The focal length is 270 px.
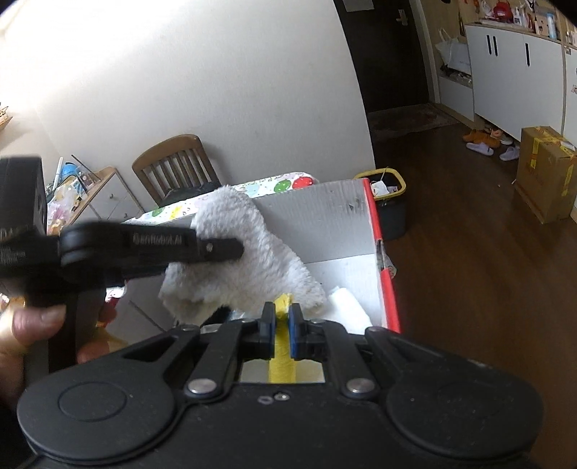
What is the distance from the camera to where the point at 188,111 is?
1043 millimetres

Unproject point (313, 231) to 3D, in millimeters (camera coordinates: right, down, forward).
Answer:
(34, -17, 298)

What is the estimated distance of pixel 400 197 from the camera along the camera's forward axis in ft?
3.691

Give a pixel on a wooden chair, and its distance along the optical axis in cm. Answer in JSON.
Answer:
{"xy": [173, 166], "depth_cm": 120.9}

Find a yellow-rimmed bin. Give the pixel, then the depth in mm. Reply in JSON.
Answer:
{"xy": [390, 191], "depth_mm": 1152}

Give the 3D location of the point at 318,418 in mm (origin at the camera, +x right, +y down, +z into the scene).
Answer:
(7, 35, 47)

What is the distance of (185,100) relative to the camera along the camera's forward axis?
1.004 m

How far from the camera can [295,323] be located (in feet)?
0.342

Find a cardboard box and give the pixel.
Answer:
[545, 170]

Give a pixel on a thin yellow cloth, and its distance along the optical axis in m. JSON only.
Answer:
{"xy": [282, 346], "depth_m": 0.124}

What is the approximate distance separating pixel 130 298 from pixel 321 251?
0.761 feet

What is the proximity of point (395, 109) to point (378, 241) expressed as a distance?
9.106 ft

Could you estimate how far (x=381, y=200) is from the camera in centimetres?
107.4

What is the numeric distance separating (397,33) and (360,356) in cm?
293.1

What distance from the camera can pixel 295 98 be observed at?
40.18 inches

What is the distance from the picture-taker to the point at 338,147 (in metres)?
1.179

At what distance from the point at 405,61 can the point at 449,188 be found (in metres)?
1.636

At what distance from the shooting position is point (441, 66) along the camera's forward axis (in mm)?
1824

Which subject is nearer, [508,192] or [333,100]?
[333,100]

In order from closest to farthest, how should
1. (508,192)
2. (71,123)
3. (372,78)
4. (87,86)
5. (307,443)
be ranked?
(307,443) < (87,86) < (71,123) < (508,192) < (372,78)
